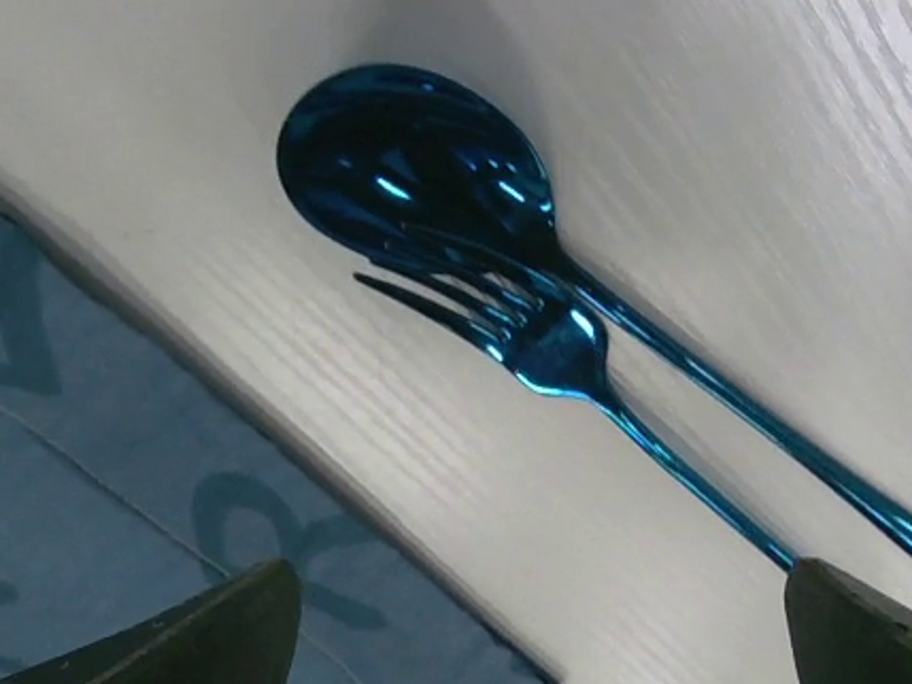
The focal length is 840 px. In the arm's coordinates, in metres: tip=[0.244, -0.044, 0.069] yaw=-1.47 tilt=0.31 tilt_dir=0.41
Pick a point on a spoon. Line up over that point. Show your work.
Spoon: at (398, 156)
Spot straight below the gripper: (566, 410)
Error right in the image ≈ -0.029 m
Error up in the image ≈ 0.063 m
Image right, in the arm's axes = (cos(yaw), sin(yaw)) = (cos(-1.47), sin(-1.47)) = (0.101, -0.995)
Image up, in the arm's axes = (-sin(yaw), cos(yaw)) = (0.995, 0.101)
Move = error right × image right + error up × image up = -0.029 × (0.101, -0.995) + 0.063 × (0.995, 0.101) = (0.060, 0.035) m
Target = tip + move = (0.244, -0.044) + (0.060, 0.035) = (0.304, -0.009) m
Distance to move = √(0.060² + 0.035²) = 0.069 m
Lined up already (within 0.02 m)? 0.069 ≥ 0.02, so no
